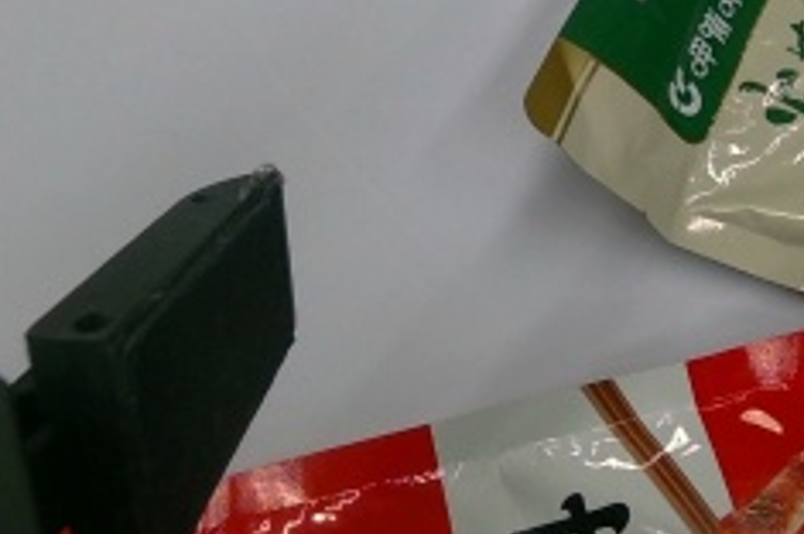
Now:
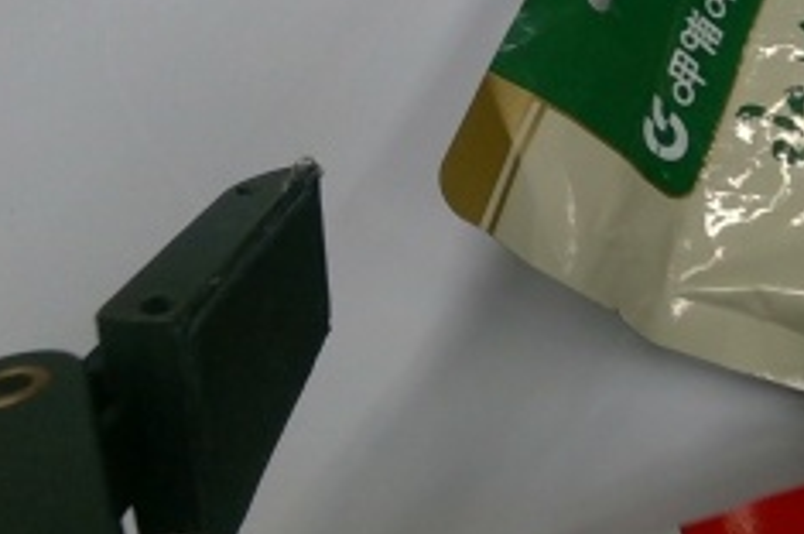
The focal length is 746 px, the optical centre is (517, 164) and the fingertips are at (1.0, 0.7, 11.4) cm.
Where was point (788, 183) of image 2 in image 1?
[775, 138]
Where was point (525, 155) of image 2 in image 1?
[583, 96]
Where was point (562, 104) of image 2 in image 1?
[611, 64]
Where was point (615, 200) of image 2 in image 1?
[646, 137]
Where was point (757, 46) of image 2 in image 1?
[758, 39]
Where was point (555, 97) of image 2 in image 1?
[606, 58]
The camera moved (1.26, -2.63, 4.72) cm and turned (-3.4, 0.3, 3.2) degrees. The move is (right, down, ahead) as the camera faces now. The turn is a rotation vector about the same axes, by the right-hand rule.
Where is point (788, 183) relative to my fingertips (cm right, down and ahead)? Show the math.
Match in image 1: (775, 138)
Lens distortion: small
Without the rotation = (775, 138) rotated by (3.4, -0.3, -3.2) degrees = (769, 79)
Parallax in y = 79 - 183 = -104 px
Pixels from centre = 79 - 164 = -85 px
Depth = (focal length × move down - pixels from centre × move ahead) / parallax = (746 × (-2.63) - (-85) × 4.72) / (-104) = (-1961.98 - (-401.2)) / (-104) = -1560.78 / (-104) = 15.0 cm
Right of the camera = (x - centre x) × depth / focal length = (788 - 517) × 15.0 / 746 = 5.4 cm
Down from the camera = (y - centre y) × depth / focal length = (183 - 164) × 15.0 / 746 = 0.4 cm
From the fingertips = (right, down, depth) - fingertips = (5.4, 0.4, 15.0) - (1.0, 0.7, 11.4) = (4.4, -0.3, 3.6) cm
Between the fingers? no
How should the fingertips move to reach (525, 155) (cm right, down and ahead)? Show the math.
Match in image 1: (583, 96)
Lens distortion: small
Without the rotation = (583, 96) rotated by (3.4, -0.3, -3.2) degrees = (574, 48)
Parallax in y = 48 - 155 = -107 px
Pixels from centre = 48 - 164 = -116 px
Depth = (focal length × move down - pixels from centre × move ahead) / parallax = (746 × (-2.63) - (-116) × 4.72) / (-107) = (-1961.98 - (-547.52)) / (-107) = -1414.46 / (-107) = 13.2 cm
Right of the camera = (x - centre x) × depth / focal length = (525 - 517) × 13.2 / 746 = 0.1 cm
Down from the camera = (y - centre y) × depth / focal length = (155 - 164) × 13.2 / 746 = -0.2 cm
From the fingertips = (right, down, depth) - fingertips = (0.1, -0.2, 13.2) - (1.0, 0.7, 11.4) = (-0.9, -0.9, 1.8) cm
Between the fingers? no
